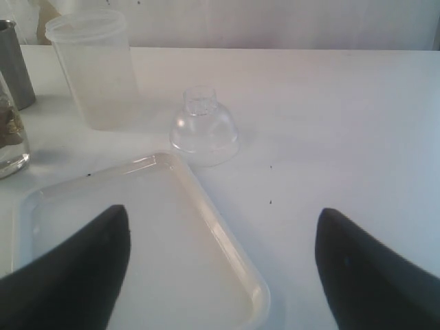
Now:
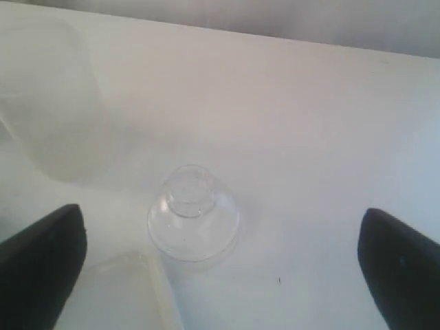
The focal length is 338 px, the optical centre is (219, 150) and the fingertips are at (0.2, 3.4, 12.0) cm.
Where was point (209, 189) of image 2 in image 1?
[213, 93]
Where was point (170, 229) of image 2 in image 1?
[187, 138]
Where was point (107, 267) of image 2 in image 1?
[140, 159]
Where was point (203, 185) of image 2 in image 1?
[209, 92]
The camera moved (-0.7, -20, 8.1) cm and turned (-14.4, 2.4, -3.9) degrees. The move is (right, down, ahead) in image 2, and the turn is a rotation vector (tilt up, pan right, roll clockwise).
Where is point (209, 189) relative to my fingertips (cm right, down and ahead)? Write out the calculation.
Same point in image 1: (213, 93)
Lens distortion: small
Corrected for the turn = (213, 93) rotated by (14.4, -2.4, 3.9) degrees = (205, -1)
Disparity in y = -1 - 189 = -190 px
Pixels from centre = -1 - 150 = -151 px
Depth = (focal length × move down - pixels from centre × move ahead) / disparity = (338 × (-20) - (-151) × 8.1) / (-190) = (-6760 - (-1223.1)) / (-190) = -5536.9 / (-190) = 29.1 cm
Right of the camera = (x - centre x) × depth / focal length = (209 - 219) × 29.1 / 338 = -0.9 cm
Down from the camera = (y - centre y) × depth / focal length = (189 - 150) × 29.1 / 338 = 3.4 cm
From the fingertips = (right, down, depth) - fingertips = (-0.9, 3.4, 29.1) - (0.2, 3.4, 12.0) = (-1.1, 0.0, 17.1) cm
Would closing now pinch that exact spot? no
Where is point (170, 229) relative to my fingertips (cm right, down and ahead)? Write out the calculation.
Same point in image 1: (187, 138)
Lens distortion: small
Corrected for the turn = (187, 138) rotated by (14.4, -2.4, 3.9) degrees = (175, 47)
Disparity in y = 47 - 229 = -182 px
Pixels from centre = 47 - 150 = -103 px
Depth = (focal length × move down - pixels from centre × move ahead) / disparity = (338 × (-20) - (-103) × 8.1) / (-182) = (-6760 - (-834.3)) / (-182) = -5925.7 / (-182) = 32.6 cm
Right of the camera = (x - centre x) × depth / focal length = (170 - 219) × 32.6 / 338 = -4.7 cm
Down from the camera = (y - centre y) × depth / focal length = (229 - 150) × 32.6 / 338 = 7.6 cm
From the fingertips = (right, down, depth) - fingertips = (-4.7, 7.6, 32.6) - (0.2, 3.4, 12.0) = (-4.9, 4.2, 20.6) cm
Would closing now pinch that exact spot? no
